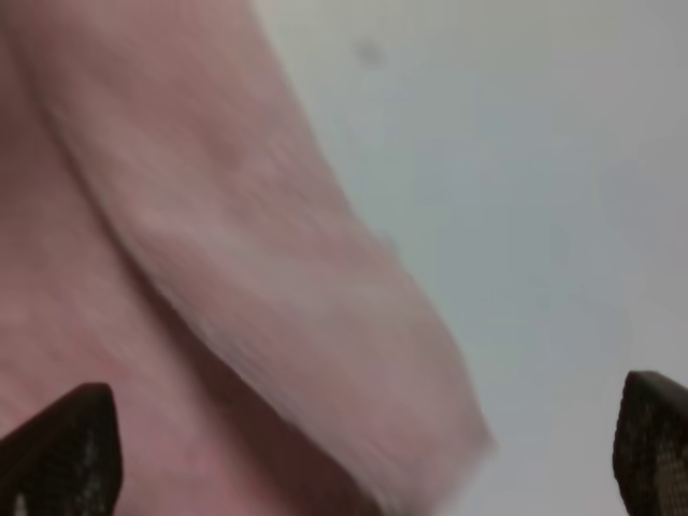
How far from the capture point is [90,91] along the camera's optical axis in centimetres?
16.6

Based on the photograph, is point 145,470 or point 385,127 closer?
point 145,470

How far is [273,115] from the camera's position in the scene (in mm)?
183

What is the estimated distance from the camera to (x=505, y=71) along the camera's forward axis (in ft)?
0.822

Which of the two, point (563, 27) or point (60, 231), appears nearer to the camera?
point (60, 231)

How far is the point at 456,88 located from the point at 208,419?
14.5 cm

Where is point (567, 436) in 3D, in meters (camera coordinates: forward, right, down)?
(0.253, 0.085, 0.068)

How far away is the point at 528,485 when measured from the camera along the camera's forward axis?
0.245m

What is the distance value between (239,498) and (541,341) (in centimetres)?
12.5

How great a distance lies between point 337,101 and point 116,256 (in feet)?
0.292

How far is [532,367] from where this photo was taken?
24.7cm

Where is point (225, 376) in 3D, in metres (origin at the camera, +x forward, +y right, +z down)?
(0.186, -0.034, 0.034)

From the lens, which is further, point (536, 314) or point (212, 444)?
point (536, 314)

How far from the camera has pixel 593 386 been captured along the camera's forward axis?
259 mm

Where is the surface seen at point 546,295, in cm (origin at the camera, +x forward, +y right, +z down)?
(25.1, 7.7, 1.4)

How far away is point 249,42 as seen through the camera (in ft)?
0.606

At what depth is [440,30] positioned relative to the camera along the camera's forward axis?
241 mm

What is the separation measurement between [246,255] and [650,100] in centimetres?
19.8

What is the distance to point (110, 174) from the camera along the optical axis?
165mm

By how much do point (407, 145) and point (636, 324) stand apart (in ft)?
0.404
